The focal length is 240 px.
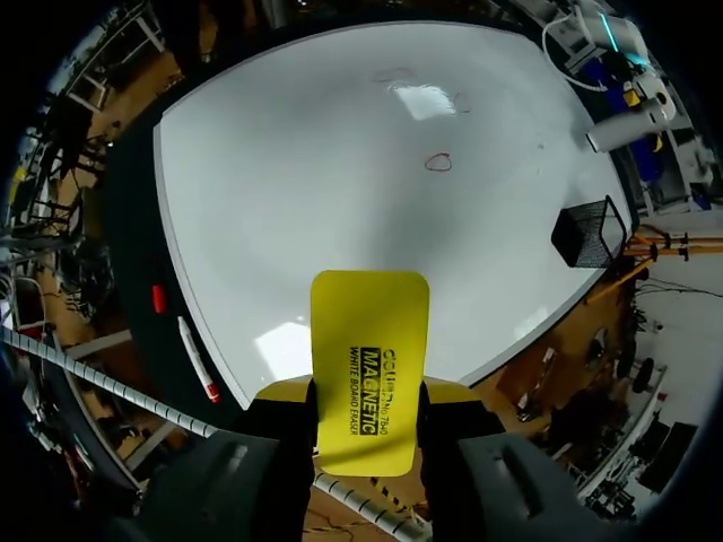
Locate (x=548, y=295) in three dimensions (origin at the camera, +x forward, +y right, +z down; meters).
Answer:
(0.275, 0.264, 0.028)

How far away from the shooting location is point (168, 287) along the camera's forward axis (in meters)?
0.239

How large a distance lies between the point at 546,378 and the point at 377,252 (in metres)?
1.384

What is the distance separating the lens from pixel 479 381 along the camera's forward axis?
0.904 feet

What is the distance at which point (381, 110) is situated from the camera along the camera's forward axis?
24.8 centimetres

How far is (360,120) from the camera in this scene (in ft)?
0.810

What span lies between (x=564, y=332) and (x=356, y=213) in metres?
1.530

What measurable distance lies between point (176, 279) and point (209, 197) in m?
0.116

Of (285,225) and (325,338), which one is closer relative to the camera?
(325,338)

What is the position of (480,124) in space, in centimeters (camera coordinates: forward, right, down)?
(25.8, 15.9, -21.3)

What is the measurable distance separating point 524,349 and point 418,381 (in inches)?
11.41

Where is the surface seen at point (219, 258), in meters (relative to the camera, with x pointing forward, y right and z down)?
(0.240, -0.173, -0.021)

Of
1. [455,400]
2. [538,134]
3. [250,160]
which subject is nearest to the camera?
[455,400]

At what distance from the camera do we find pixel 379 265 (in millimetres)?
254

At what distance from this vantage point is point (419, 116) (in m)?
0.252

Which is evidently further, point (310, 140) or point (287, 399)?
point (310, 140)

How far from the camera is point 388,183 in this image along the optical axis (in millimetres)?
252

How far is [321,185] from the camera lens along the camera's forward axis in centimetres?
24.7

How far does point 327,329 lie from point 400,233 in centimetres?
18.7

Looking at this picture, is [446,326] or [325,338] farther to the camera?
[446,326]

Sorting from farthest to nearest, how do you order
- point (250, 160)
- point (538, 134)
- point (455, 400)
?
point (538, 134), point (250, 160), point (455, 400)

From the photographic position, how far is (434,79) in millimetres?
250

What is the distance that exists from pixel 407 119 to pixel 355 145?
79 millimetres
